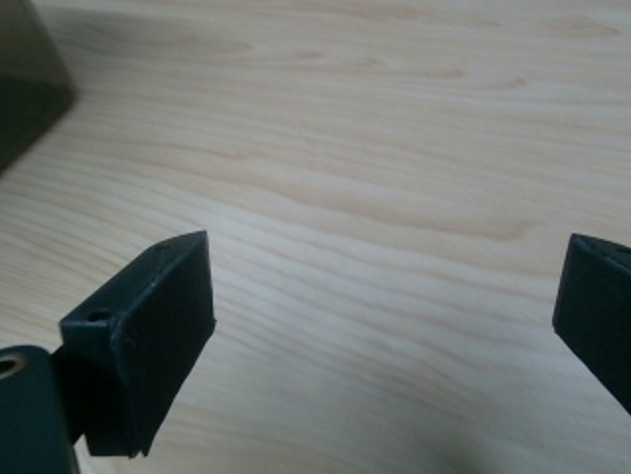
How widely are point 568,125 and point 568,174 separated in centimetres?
3.4

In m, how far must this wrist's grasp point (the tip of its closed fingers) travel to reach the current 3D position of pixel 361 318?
0.045

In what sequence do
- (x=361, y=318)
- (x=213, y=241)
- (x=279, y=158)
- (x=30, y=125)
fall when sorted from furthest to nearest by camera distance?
(x=30, y=125) > (x=279, y=158) > (x=213, y=241) > (x=361, y=318)

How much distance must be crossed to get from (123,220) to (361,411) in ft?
0.436

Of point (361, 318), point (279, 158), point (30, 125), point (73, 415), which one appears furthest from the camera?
point (30, 125)

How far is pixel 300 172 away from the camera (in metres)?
0.199

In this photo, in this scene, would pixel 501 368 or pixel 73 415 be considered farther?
pixel 501 368

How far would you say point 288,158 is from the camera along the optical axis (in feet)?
0.675

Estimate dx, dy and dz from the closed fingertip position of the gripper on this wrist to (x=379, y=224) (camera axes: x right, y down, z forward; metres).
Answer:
(0.011, -0.012, 0.063)

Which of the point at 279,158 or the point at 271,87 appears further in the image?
the point at 271,87

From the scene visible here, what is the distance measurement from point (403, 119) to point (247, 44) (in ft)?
0.416

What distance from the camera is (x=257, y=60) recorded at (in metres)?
0.264

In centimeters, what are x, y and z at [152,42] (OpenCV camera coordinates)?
(-10.9, -13.1, 29.4)

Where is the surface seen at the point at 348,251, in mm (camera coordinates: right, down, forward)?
(13, 6, 168)

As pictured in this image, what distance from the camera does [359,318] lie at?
0.151 meters

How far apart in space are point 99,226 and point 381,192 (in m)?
0.125

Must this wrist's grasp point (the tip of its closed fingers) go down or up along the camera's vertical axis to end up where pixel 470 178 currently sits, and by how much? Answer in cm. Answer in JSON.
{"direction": "up", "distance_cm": 3.2}

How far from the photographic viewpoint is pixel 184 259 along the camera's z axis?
0.081m

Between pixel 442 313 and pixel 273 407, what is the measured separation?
65 millimetres

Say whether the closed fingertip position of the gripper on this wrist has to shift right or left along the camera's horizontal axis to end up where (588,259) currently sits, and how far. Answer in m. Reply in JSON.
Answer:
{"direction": "right", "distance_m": 0.037}

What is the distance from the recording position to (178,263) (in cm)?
7.9

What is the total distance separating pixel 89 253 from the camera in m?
0.186

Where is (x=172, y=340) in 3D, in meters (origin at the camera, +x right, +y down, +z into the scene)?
(-0.025, 0.018, 0.076)

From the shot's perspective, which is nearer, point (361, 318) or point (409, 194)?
point (361, 318)

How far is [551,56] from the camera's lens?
231mm

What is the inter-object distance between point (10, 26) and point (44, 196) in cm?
8.6

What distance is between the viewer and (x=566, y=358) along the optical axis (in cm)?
13.2
